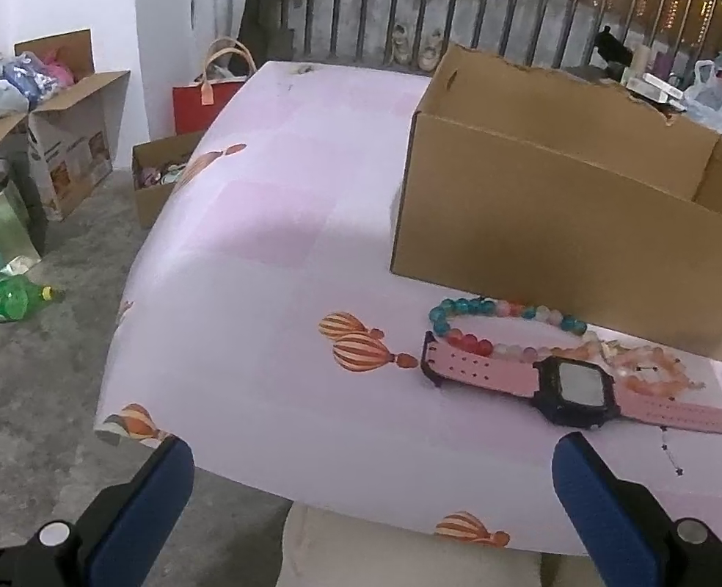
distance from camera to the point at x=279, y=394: 24 centimetres
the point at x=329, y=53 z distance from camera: 230 centimetres
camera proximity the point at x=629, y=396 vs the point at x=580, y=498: the point at x=580, y=498
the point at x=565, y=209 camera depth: 24 centimetres
